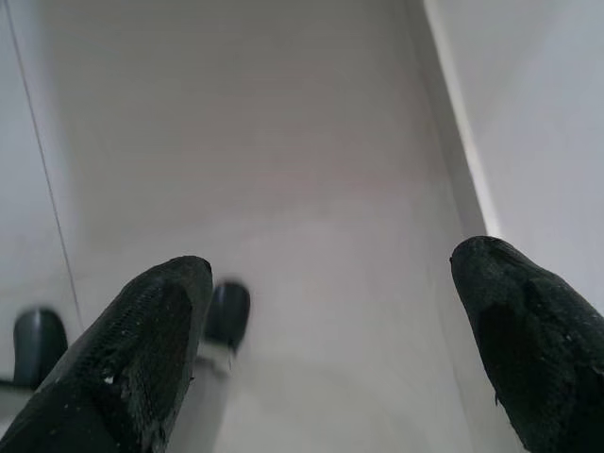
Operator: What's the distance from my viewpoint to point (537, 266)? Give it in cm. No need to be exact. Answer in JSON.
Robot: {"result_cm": 8}
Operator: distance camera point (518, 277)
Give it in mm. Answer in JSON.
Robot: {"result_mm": 72}
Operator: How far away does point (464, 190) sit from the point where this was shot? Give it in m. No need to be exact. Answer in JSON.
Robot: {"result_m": 0.68}
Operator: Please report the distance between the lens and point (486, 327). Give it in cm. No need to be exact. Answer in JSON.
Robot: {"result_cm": 8}
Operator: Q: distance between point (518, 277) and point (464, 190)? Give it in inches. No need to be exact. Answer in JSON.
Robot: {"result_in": 26}
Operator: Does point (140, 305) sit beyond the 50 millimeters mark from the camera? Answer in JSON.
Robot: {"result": true}
